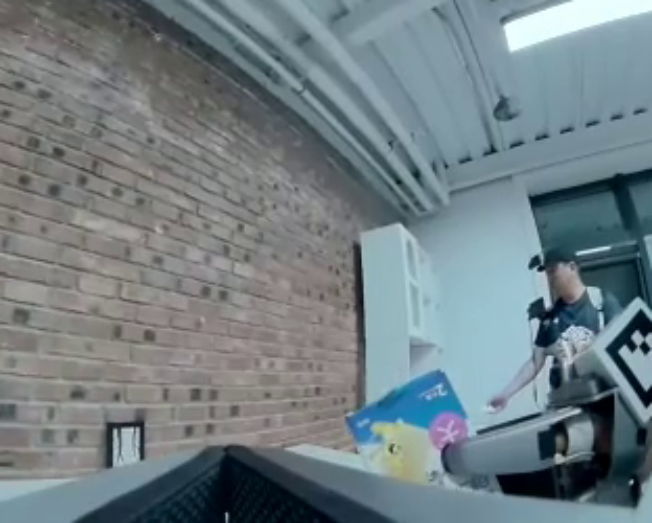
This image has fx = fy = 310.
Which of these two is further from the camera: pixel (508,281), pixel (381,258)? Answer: Pixel (508,281).
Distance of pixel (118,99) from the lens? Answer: 2.8 feet.
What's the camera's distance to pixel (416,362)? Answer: 7.7 feet.
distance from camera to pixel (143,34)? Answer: 3.3 feet.
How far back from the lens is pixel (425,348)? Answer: 7.7 feet.
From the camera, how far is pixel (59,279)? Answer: 2.0 feet.
